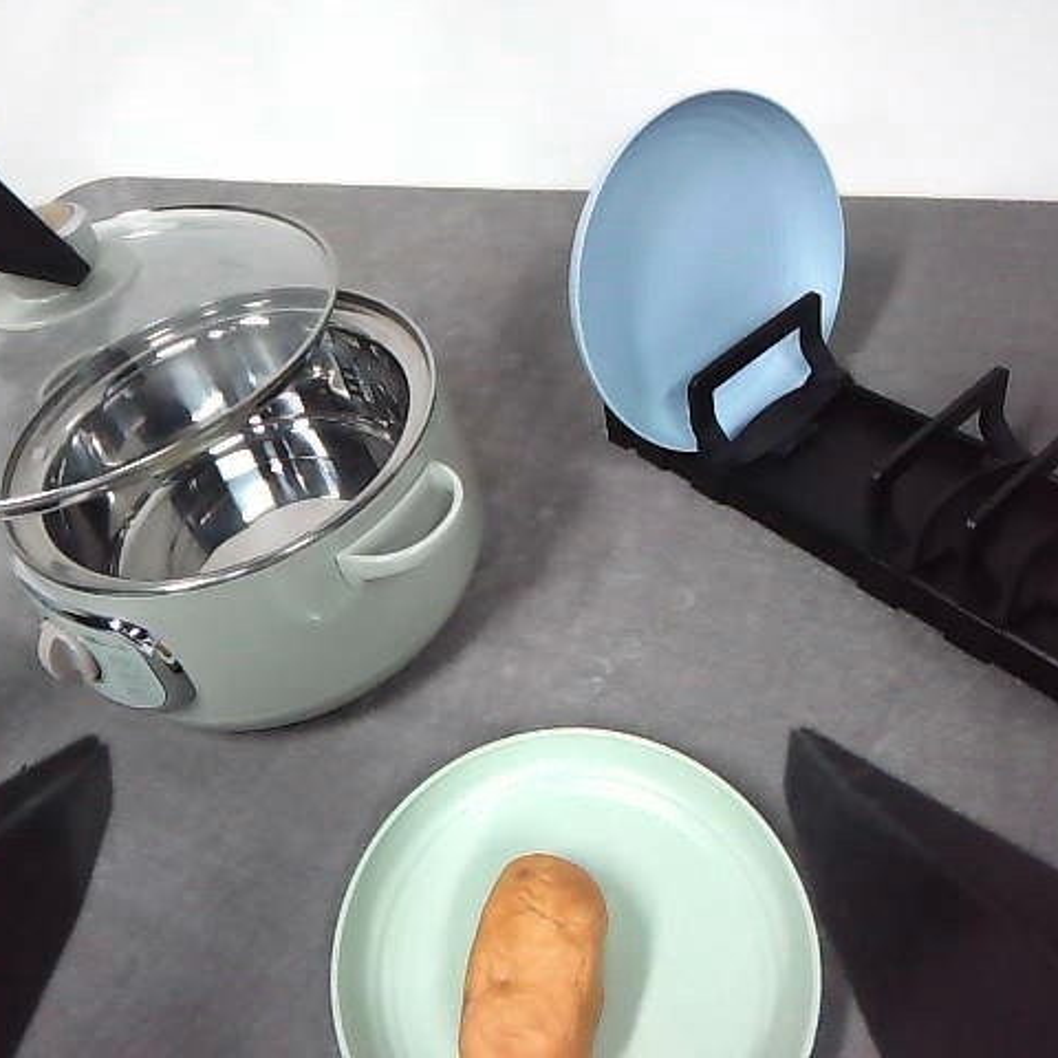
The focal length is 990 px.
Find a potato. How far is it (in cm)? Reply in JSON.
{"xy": [536, 957], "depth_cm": 38.1}
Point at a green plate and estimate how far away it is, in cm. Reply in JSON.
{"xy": [695, 882], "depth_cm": 43.4}
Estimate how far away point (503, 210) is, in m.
0.879
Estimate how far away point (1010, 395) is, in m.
0.599
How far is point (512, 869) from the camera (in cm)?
41.8
